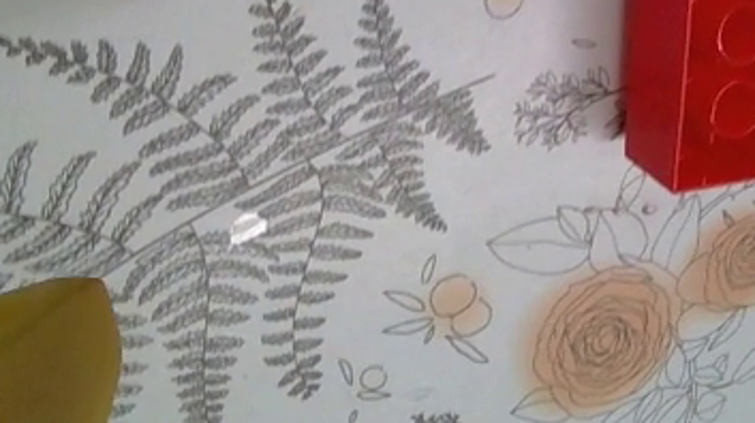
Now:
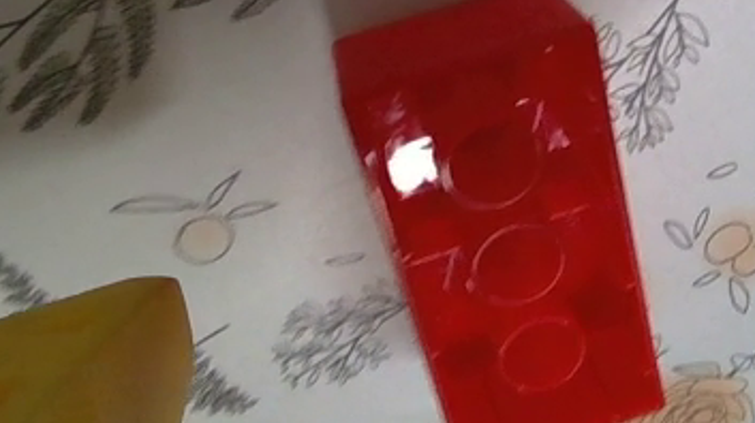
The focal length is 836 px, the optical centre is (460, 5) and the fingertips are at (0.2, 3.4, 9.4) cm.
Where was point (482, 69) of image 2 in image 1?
out of view
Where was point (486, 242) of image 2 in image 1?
[733, 9]
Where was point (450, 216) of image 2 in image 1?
out of view
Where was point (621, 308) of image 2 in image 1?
out of view
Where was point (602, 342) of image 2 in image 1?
out of view
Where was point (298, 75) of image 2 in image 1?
out of view
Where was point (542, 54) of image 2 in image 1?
out of view
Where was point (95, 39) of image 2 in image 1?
out of view
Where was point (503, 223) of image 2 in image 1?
out of view
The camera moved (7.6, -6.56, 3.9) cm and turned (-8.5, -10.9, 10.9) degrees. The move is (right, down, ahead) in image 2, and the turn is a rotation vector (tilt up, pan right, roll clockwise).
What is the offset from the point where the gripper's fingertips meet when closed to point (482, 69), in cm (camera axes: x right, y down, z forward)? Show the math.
Same point in image 1: out of view, so can't triangulate
Depth ≈ 10.0 cm
Right of the camera = (x − centre x) × depth / focal length = (482 − 460) × 10.0 / 836 = 0.3 cm
Down from the camera = (y − centre y) × depth / focal length = (69 − 5) × 10.0 / 836 = 0.8 cm
Offset = (right, down, depth) − fingertips = (0.3, 0.8, 10.0) − (0.2, 3.4, 9.4) = (0.1, -2.6, 0.6) cm
Between the fingers? no
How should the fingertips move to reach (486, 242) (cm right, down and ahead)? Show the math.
Same point in image 1: (733, 9)
Lens distortion: small
Without the rotation = (733, 9) rotated by (8.5, 10.9, -10.9) degrees = (911, -194)
Shift in y = -194 − 242 = -436 px
Pixels from centre = -194 − 5 = -199 px
Depth = (focal length × move down − pixels from centre × move ahead) / shift = (836 × (-6.56) − (-199) × 3.9) / (-436) = (-5484.16 − (-776.1)) / (-436) = -4708.06 / (-436) = 10.8 cm
Right of the camera = (x − centre x) × depth / focal length = (486 − 460) × 10.8 / 836 = 0.3 cm
Down from the camera = (y − centre y) × depth / focal length = (242 − 5) × 10.8 / 836 = 3.1 cm
Offset = (right, down, depth) − fingertips = (0.3, 3.1, 10.8) − (0.2, 3.4, 9.4) = (0.1, -0.3, 1.4) cm
Between the fingers? maybe
